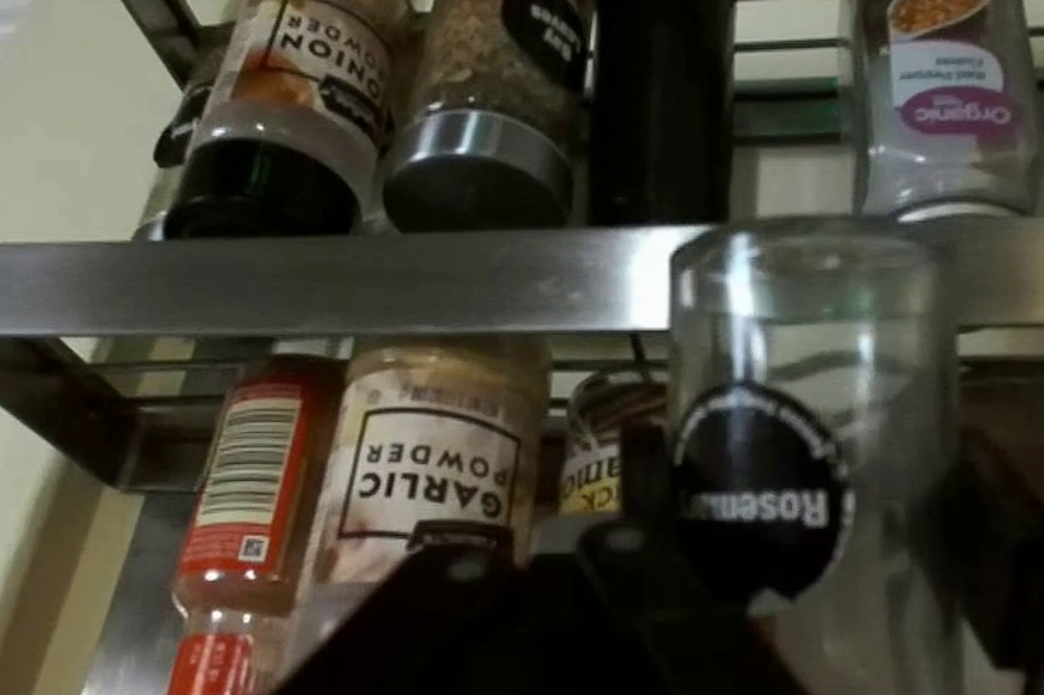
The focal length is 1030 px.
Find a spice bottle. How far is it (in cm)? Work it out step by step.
Location: (481, 151)
Edge pixels: (419, 71), (583, 88)
Size in pixels = √((583 − 419)² + (88 − 71)²) = 165 px
Physical size ≈ 4.0 cm
Distance from the camera = focal length × physical size / size in pixels = 1030 × 4.0 / 165 = 25.0 cm
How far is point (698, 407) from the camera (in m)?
0.15
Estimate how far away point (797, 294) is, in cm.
14.8
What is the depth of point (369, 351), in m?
0.22
